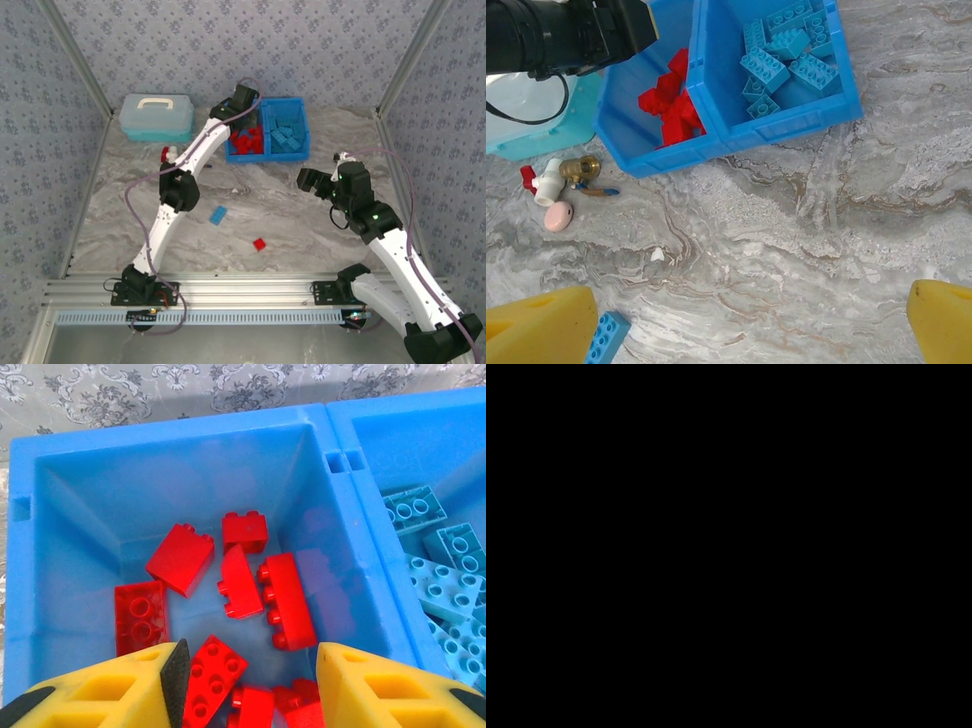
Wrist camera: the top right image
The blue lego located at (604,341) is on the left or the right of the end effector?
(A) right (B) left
(B) left
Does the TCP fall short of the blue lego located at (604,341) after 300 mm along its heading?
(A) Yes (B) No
(B) No
